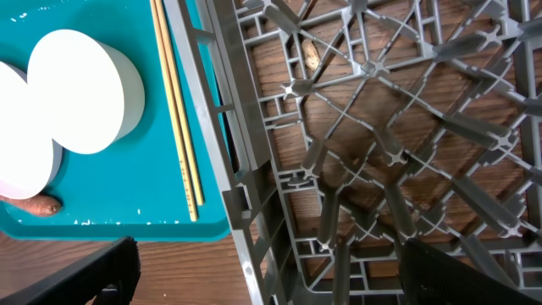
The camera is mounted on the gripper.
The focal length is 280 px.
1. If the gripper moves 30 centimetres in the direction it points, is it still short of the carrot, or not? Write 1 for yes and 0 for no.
0
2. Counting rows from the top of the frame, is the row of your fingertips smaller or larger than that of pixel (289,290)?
smaller
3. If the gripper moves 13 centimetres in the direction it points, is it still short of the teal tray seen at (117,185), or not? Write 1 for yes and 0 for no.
1
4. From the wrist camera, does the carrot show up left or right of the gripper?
left
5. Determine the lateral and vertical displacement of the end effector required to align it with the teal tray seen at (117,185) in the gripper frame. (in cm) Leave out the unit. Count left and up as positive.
(19.3, -11.3)
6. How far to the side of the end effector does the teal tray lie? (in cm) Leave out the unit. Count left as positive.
19.3
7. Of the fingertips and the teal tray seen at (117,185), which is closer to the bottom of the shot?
the fingertips
